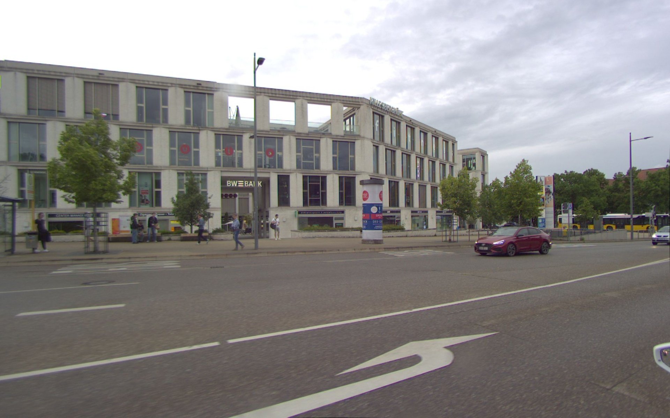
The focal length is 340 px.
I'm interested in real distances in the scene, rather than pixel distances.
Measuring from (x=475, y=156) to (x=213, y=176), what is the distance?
5658 cm

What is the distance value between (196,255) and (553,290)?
546 inches

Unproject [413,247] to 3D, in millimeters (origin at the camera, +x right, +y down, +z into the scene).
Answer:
(4452, 2024, 20227)

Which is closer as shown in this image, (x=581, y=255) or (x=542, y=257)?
(x=542, y=257)

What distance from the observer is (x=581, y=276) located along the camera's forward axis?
8787mm

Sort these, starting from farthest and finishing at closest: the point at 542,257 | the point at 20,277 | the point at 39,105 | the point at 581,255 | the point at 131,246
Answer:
the point at 39,105
the point at 131,246
the point at 581,255
the point at 542,257
the point at 20,277

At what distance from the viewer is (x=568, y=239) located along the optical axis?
28021 mm

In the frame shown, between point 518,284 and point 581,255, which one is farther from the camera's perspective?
point 581,255

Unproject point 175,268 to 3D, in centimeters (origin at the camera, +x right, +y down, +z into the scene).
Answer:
(-553, 188, 1175)

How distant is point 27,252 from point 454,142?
60797 millimetres

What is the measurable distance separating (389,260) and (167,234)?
53.2ft

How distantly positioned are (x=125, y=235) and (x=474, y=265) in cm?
2106

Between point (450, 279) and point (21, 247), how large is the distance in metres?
19.0

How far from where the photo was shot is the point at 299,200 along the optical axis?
37893mm

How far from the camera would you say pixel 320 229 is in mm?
27235

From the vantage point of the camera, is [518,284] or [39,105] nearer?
[518,284]

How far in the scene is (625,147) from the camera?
113ft

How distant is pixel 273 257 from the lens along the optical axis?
50.4ft

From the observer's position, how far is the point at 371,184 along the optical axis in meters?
22.7

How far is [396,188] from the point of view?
46822 mm

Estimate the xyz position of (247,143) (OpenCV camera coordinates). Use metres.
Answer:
(-9.45, -6.89, 36.07)

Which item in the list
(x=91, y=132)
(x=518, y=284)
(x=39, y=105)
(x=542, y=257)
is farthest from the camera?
(x=39, y=105)

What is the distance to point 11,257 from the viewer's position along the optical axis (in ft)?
43.1
